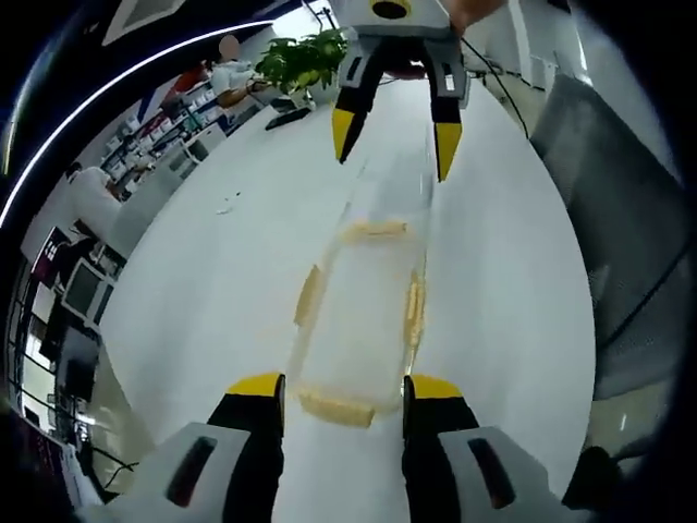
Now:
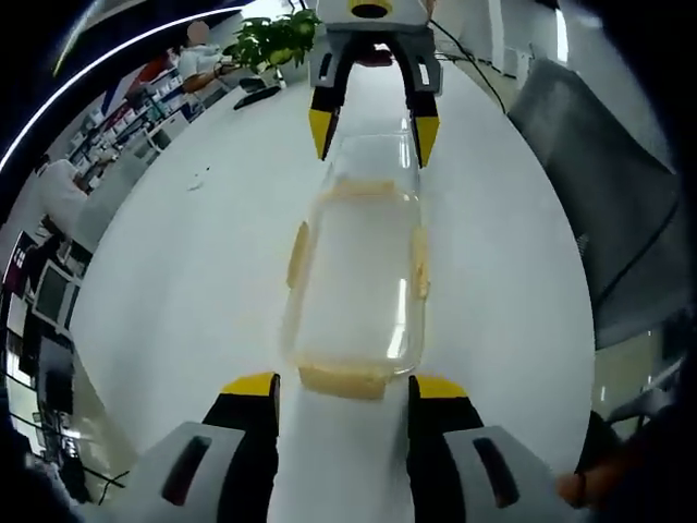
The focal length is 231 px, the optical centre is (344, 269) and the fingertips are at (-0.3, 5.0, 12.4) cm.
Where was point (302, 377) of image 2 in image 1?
[302, 404]
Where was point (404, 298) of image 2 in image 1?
[398, 344]
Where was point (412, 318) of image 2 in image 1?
[402, 364]
